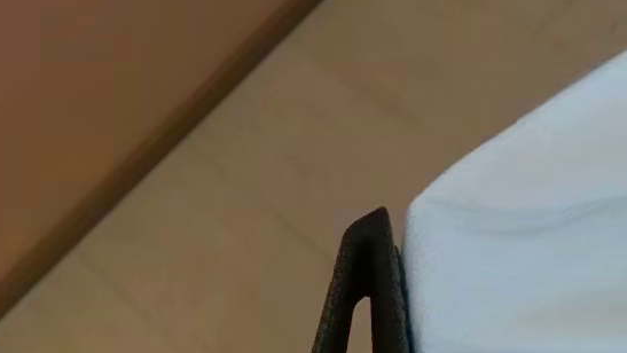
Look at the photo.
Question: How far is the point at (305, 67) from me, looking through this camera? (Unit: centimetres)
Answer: 100.2 centimetres

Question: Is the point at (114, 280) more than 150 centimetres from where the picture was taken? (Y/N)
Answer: N

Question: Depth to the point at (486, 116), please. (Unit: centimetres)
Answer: 91.7 centimetres

